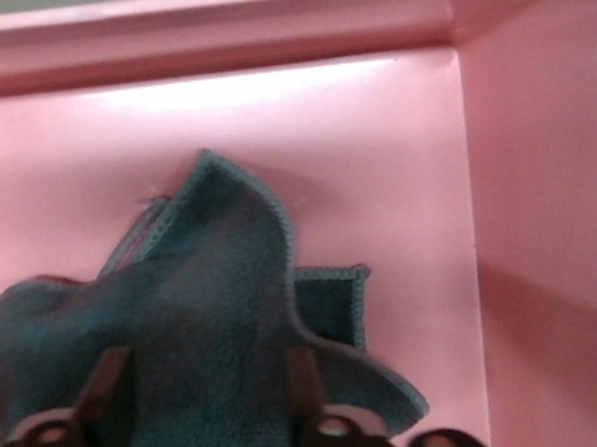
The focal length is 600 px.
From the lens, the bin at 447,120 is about 24.7 cm away.
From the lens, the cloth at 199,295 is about 21.1 cm away.
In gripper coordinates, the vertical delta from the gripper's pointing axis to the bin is 6.5 cm up.
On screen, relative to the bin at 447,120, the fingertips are lower.
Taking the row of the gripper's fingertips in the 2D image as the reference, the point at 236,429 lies below it.
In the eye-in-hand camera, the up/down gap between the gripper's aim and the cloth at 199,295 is 0.6 cm up.
